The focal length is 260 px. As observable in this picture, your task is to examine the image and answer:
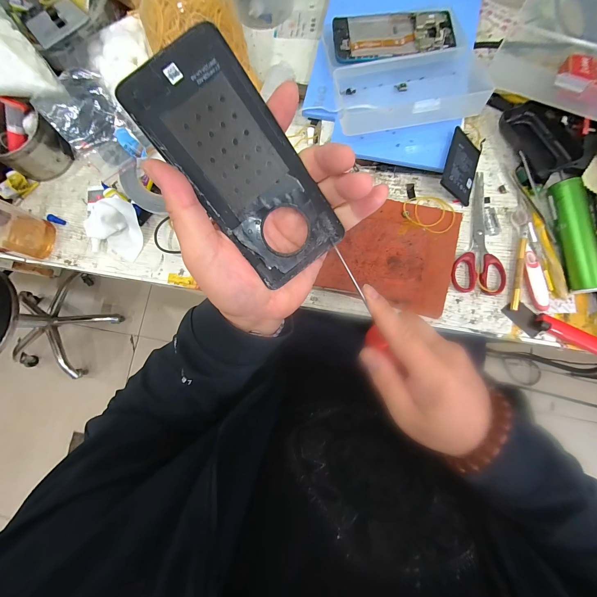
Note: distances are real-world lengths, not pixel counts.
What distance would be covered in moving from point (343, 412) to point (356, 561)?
0.166 meters

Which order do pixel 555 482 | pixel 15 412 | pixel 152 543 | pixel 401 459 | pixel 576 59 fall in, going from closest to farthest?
pixel 152 543, pixel 555 482, pixel 401 459, pixel 576 59, pixel 15 412

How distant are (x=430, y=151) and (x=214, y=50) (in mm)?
306

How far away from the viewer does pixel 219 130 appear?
16.8cm

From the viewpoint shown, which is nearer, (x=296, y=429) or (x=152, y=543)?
(x=152, y=543)

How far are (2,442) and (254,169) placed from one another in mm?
1841

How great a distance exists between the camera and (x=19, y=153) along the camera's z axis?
1.184 feet

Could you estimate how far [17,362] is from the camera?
1.144 metres

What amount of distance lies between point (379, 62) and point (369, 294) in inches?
13.87

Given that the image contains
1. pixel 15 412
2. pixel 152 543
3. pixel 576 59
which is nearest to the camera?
pixel 152 543

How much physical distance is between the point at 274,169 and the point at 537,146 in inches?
16.03

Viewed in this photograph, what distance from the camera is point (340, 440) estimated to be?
0.294 meters

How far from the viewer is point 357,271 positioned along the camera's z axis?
33.1 centimetres

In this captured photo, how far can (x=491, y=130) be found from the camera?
381 millimetres

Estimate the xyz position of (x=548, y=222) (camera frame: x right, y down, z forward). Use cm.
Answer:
(33.6, -10.2, 35.1)

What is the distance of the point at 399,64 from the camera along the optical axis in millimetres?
361

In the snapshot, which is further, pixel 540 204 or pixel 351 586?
pixel 540 204

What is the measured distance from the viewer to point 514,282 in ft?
1.123

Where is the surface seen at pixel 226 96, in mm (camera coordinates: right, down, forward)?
(-46, -128, 165)

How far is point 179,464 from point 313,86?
48.7 centimetres

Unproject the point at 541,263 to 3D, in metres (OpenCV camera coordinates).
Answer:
(0.316, -0.045, 0.340)

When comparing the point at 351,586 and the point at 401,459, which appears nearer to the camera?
the point at 351,586

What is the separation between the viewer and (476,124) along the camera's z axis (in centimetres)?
38.5
